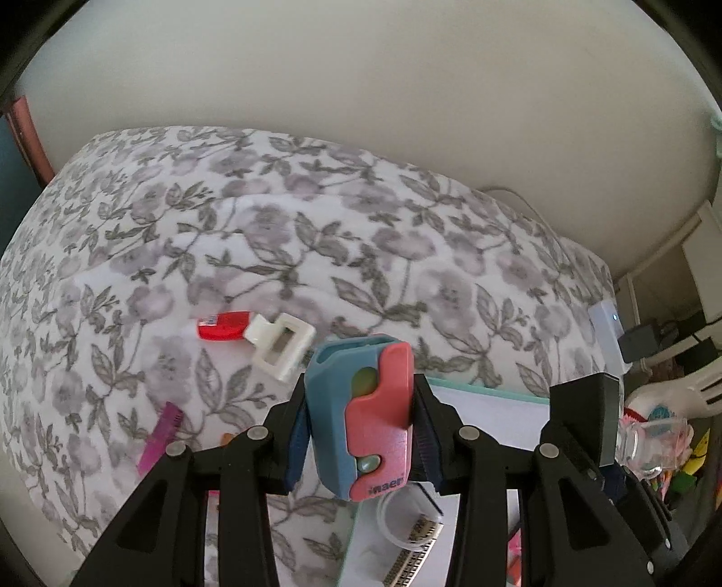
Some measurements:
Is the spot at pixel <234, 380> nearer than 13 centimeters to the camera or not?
No.
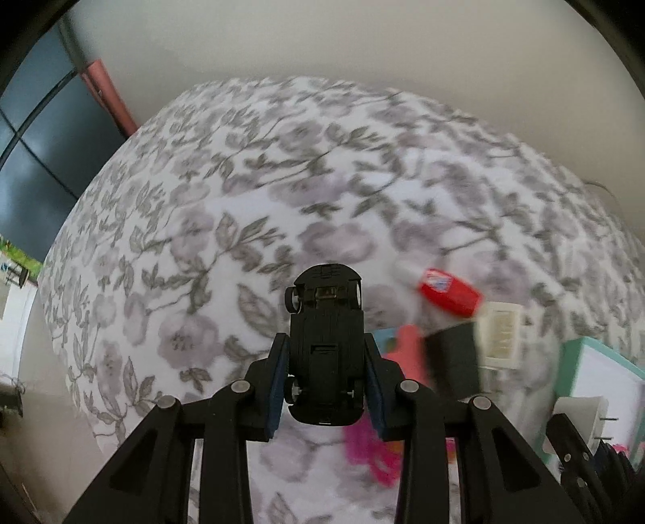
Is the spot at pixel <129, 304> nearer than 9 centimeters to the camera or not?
No.
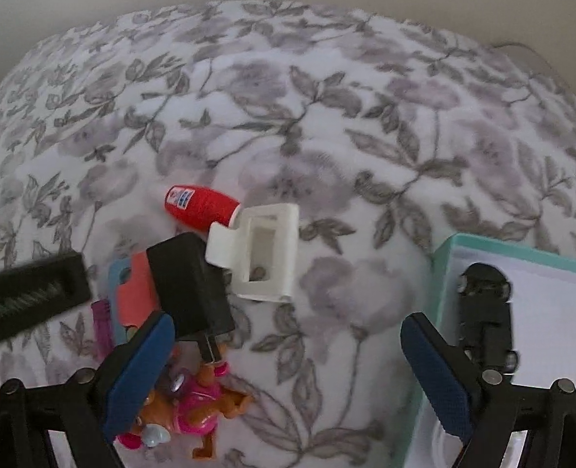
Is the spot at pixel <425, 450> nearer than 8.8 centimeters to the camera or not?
No.
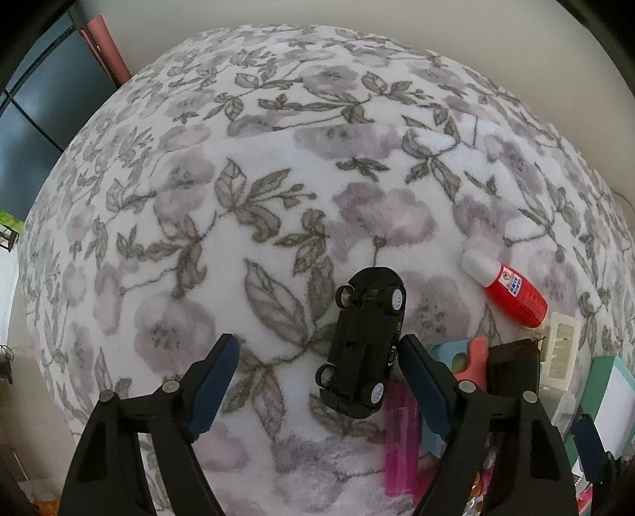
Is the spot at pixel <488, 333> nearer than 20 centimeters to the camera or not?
Yes.
